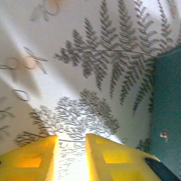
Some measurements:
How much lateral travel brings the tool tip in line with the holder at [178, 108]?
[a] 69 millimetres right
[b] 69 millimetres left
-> [a]
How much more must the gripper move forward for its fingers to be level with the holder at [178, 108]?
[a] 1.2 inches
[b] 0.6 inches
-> [b]
